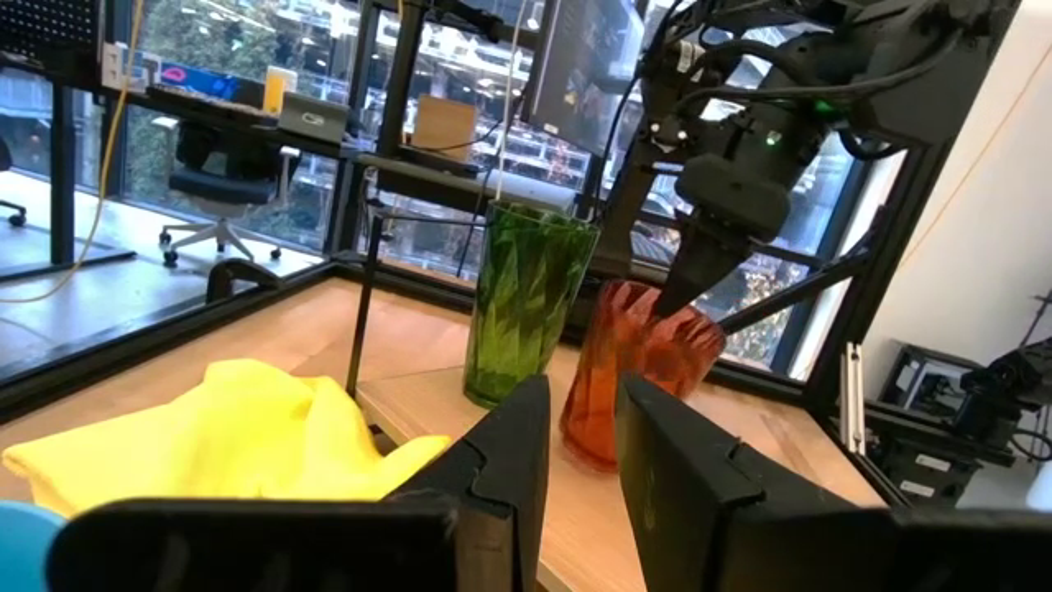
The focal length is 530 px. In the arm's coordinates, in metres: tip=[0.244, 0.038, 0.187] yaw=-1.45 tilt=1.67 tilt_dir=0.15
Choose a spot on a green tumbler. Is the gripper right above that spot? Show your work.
Green tumbler: pixel (538, 240)
Spot straight below the gripper: below the picture
Offset right in the picture ≈ -0.003 m
Offset up in the picture ≈ 0.294 m
Picture right, in the arm's axes = (cos(yaw), sin(yaw)) = (cos(-1.45), sin(-1.45)) = (0.121, -0.993)
Picture up, in the arm's axes = (-sin(yaw), cos(yaw)) = (0.993, 0.121)
Move = offset right × picture right + offset up × picture up = -0.003 × (0.121, -0.993) + 0.294 × (0.993, 0.121) = (0.292, 0.039) m
Target = tip + move = (0.244, 0.038) + (0.292, 0.039) = (0.536, 0.077) m
Distance to move = √(0.292² + 0.039²) = 0.295 m
Lined up (within 0.02 m)? 0.295 ≥ 0.02, so no
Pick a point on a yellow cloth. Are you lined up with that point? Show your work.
Yellow cloth: pixel (260, 436)
Spot straight below the gripper: below the picture
Offset right in the picture ≈ -0.142 m
Offset up in the picture ≈ 0.198 m
Picture right, in the arm's axes = (cos(yaw), sin(yaw)) = (cos(-1.45), sin(-1.45)) = (0.121, -0.993)
Picture up, in the arm's axes = (-sin(yaw), cos(yaw)) = (0.993, 0.121)
Move = offset right × picture right + offset up × picture up = -0.142 × (0.121, -0.993) + 0.198 × (0.993, 0.121) = (0.179, 0.165) m
Target = tip + move = (0.244, 0.038) + (0.179, 0.165) = (0.423, 0.203) m
Distance to move = √(0.179² + 0.165²) = 0.243 m
Lined up (within 0.02 m)? 0.243 ≥ 0.02, so no
